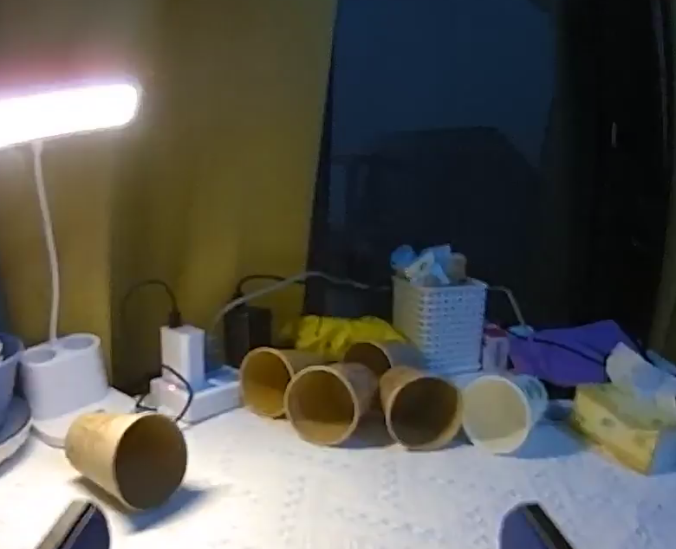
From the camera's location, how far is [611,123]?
1.118m

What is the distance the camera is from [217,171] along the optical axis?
556mm

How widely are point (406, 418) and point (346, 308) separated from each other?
0.268 m

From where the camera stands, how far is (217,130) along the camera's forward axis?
54.7 centimetres

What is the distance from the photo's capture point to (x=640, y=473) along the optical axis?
41.2 centimetres

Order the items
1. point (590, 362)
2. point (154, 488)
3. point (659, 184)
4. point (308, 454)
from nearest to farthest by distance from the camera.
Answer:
point (154, 488)
point (308, 454)
point (590, 362)
point (659, 184)

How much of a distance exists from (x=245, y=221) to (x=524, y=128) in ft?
2.905

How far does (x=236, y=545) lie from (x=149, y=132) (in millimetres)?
413

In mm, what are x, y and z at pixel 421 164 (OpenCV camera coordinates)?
(177, -238, 1108)

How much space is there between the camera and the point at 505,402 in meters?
0.457

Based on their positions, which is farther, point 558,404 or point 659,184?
point 659,184

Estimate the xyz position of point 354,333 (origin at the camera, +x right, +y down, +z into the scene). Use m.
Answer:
(0.020, 0.070, 0.626)

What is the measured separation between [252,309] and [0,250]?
0.917 ft

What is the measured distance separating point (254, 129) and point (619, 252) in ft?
3.115

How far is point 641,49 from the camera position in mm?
1058

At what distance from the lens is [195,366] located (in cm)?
52.5

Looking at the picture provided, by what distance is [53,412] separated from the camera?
45.0cm

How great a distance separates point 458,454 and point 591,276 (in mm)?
895

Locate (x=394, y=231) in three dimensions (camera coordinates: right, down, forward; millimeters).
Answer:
(116, -90, 1092)

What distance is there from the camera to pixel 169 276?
1.873ft

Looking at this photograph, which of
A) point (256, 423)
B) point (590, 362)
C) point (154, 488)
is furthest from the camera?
point (590, 362)

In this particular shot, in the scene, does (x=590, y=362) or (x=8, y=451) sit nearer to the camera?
(x=8, y=451)

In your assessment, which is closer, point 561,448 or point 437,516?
point 437,516
